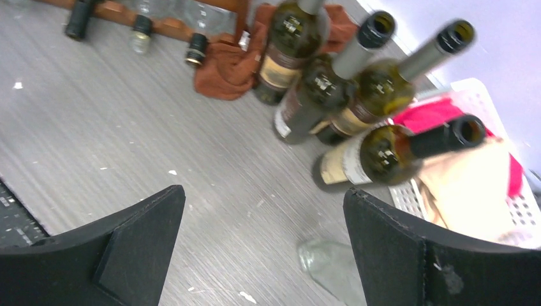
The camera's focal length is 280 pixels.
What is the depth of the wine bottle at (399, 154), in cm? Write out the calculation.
Actual size ~ 6.6 cm
Opposite edges: (384, 123), (411, 177)
Apparent size = sqrt((411 - 384)**2 + (177 - 123)**2) = 60 px
Depth = focal length * actual size / apparent size = 280 * 6.6 / 60 = 30.8 cm
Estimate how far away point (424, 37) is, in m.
0.555
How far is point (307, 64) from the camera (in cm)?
33.2
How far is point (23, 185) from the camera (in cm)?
41.3
